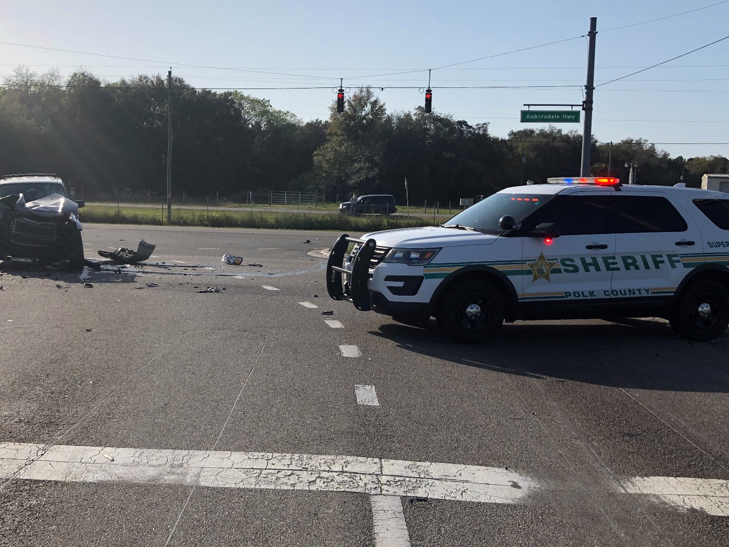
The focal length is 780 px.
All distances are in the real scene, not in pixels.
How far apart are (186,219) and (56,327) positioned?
3239 cm

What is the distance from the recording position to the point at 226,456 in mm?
4993

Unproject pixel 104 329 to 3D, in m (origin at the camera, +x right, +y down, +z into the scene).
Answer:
(-3.19, 0.69, 9.33)

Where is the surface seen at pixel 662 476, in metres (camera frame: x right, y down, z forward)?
(1.88, 1.28, 5.06)

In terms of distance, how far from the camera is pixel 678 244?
382 inches

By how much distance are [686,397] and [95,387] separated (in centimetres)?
525

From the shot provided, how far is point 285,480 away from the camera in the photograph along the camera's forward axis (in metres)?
4.60

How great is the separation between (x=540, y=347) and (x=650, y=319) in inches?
128

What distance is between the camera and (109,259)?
1736 cm

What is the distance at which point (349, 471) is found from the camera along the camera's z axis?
15.7 feet

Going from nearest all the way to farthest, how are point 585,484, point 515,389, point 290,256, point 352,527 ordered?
point 352,527 → point 585,484 → point 515,389 → point 290,256

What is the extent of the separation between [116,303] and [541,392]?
692 cm

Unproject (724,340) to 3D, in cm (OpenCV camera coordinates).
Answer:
(449, 84, 1008)

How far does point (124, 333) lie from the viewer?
30.0 ft

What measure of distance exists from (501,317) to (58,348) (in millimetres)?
4979

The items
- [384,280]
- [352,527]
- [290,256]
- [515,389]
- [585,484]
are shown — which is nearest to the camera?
[352,527]

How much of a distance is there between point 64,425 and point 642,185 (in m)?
7.44

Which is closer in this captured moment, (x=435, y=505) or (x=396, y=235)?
(x=435, y=505)

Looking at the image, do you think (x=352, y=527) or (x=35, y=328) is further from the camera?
(x=35, y=328)

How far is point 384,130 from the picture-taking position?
76.9 metres

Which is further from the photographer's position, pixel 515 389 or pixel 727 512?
pixel 515 389

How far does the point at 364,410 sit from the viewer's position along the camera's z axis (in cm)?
621

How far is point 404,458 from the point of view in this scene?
512 cm
